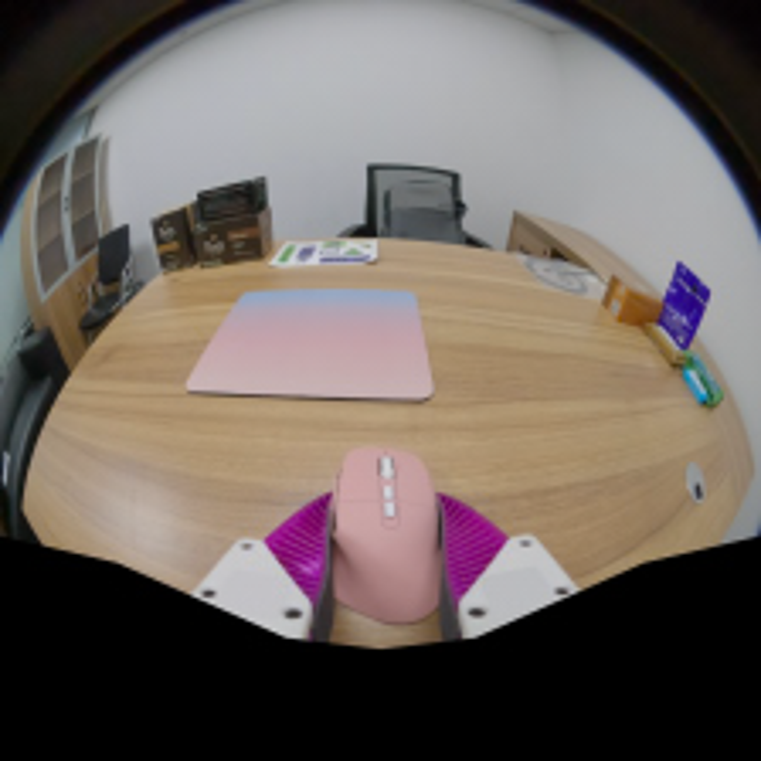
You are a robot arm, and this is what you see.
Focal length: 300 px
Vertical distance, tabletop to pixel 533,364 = 0 mm
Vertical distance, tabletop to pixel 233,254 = 22 mm
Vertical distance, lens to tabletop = 207 mm
